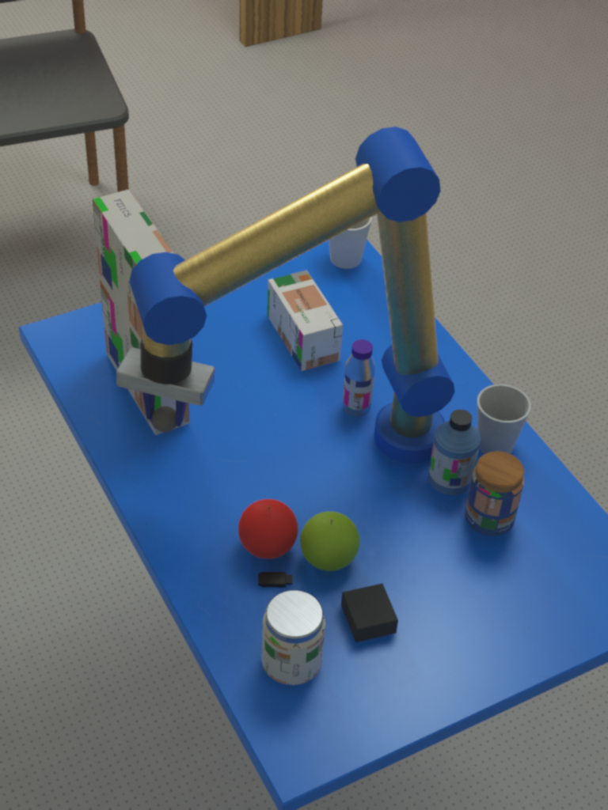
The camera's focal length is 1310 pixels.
**Quick one: depth of the plug located at <274, 579>? Tell me briefly.**
The depth is 1.73 meters.

**How far does pixel <386, 365> lie from the point of view of this shot? Tell me briefly.**
Close to 1.84 meters.

**How far away from the viewer does the cup located at <501, 417> sit? Tell me briefly.**
Roughly 1.93 meters.

**I need to know: is the jar located at <293, 637> over 3 meters from the camera? Write 1 for yes and 0 for no.**
0

**Pixel <131, 198>: less than 3.4 meters from camera? Write 1 for yes and 0 for no.**
1

**What's the depth to pixel <442, 171>? Tell me briefly.**
Its depth is about 3.68 meters.

**what depth is pixel <511, 431> at
Tell me briefly.**
1.86 meters from the camera.

